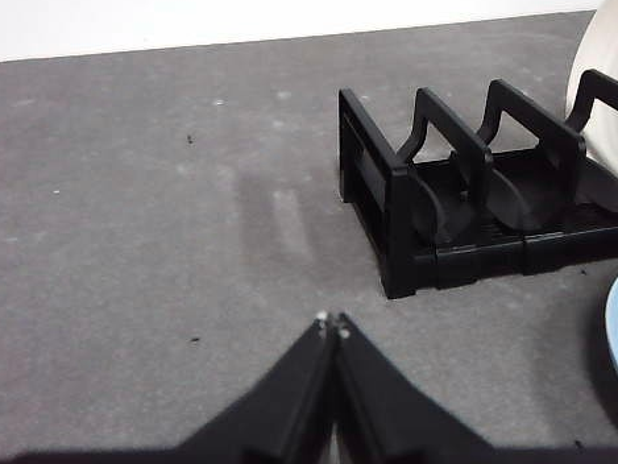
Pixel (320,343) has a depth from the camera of 11 cm.
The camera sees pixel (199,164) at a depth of 47 cm.
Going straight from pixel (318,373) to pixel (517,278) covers 26 cm.
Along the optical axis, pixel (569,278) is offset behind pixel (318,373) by 23 cm.
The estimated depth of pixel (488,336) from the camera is 30 cm.
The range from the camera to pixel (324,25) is 75 cm.
